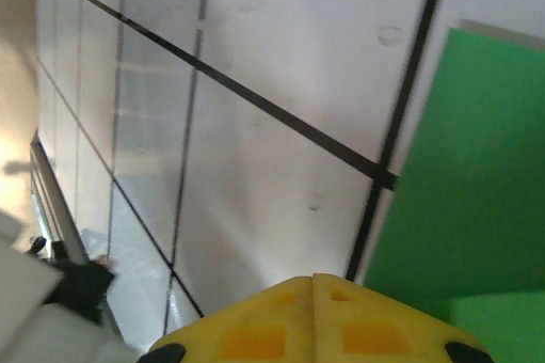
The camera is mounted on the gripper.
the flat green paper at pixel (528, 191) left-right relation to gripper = Right
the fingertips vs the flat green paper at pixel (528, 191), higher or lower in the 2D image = Lower
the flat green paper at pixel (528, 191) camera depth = 3 inches
